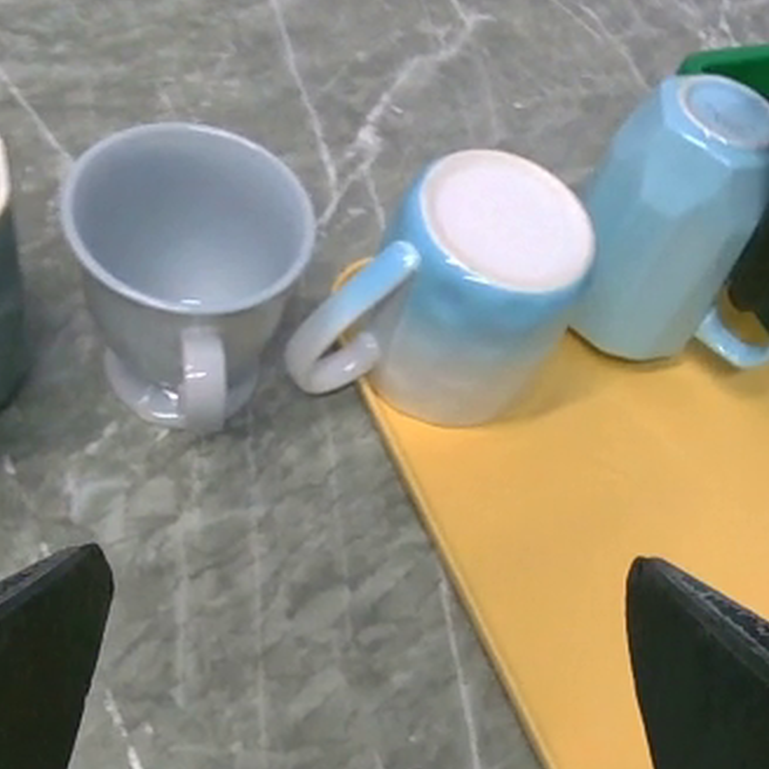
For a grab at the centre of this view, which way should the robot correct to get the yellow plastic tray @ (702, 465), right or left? Right
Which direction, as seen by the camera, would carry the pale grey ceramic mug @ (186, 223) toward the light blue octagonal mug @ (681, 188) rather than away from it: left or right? Right
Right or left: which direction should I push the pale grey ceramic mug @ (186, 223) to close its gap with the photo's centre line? Right
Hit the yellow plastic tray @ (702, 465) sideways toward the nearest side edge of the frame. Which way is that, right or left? Right
